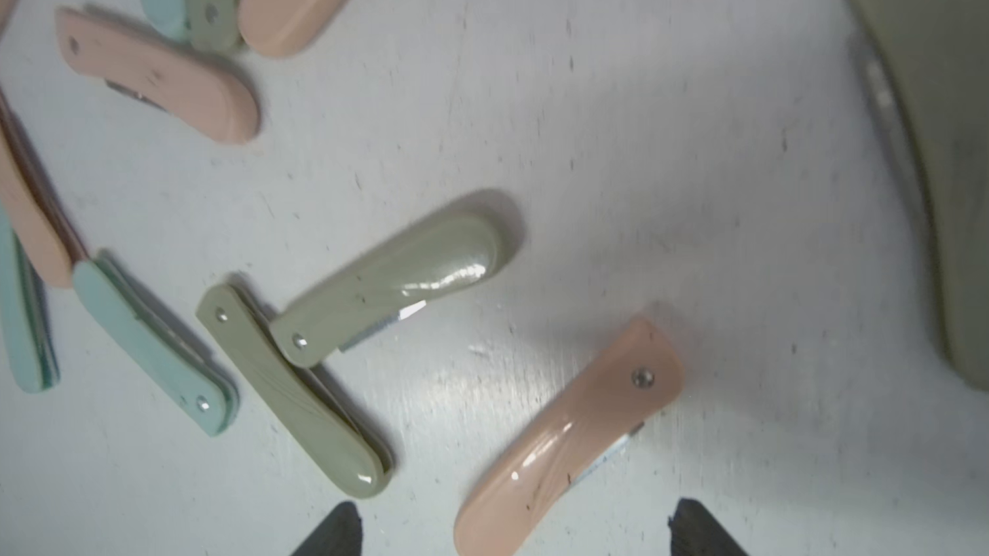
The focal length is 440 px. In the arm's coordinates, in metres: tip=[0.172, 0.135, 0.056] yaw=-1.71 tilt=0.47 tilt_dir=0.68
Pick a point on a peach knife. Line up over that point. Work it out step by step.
Peach knife: pixel (569, 445)
Where the gripper would land: (538, 437)
Gap right in the picture ~ 0.009 m
Gap up in the picture ~ 0.000 m
Picture right, in the arm's axes = (cos(yaw), sin(yaw)) = (cos(-1.71), sin(-1.71)) = (-0.139, -0.990)
Picture up, in the arm's axes = (-sin(yaw), cos(yaw)) = (0.990, -0.139)
Move = gap right * picture right + gap up * picture up = 0.009 * (-0.139, -0.990) + 0.000 * (0.990, -0.139) = (-0.001, -0.009) m
New position = tip + move = (0.172, 0.135) + (-0.001, -0.009) = (0.171, 0.126) m
Distance to move = sqrt((-0.001)**2 + (-0.009)**2) = 0.009 m
Lined up already (within 0.02 m)? 0.009 < 0.02, so yes
